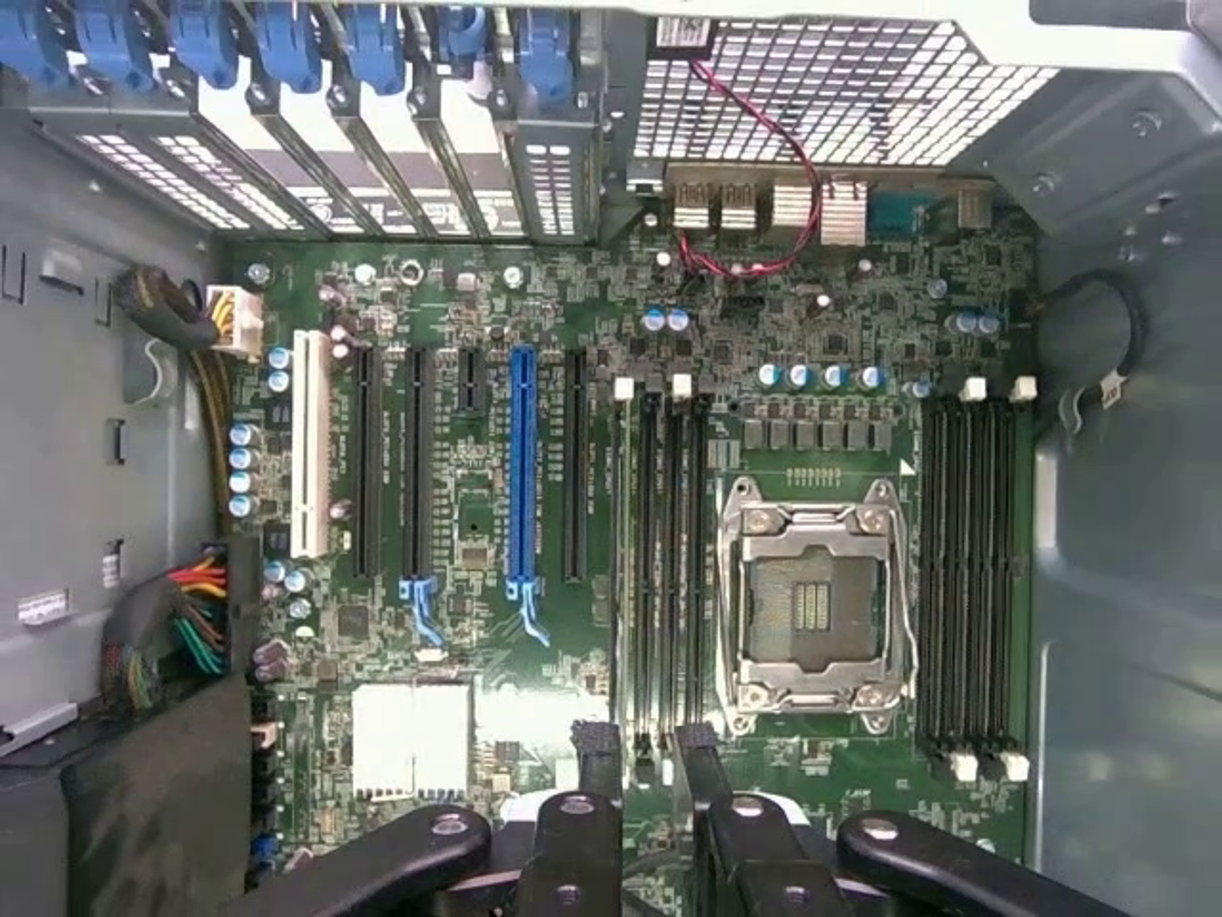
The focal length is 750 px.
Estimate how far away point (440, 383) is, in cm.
30.2
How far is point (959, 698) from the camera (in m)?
0.306
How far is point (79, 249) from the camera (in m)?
0.220
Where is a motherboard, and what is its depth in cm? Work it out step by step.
Pixel: (554, 488)
Edges: (264, 537), (1028, 533)
Apparent size = √((1028 - 264)² + (537 - 533)²) = 764 px
Real size ≈ 30.9 cm
Depth = focal length · real size / apparent size = 750 · 30.9 / 764 = 30.3 cm
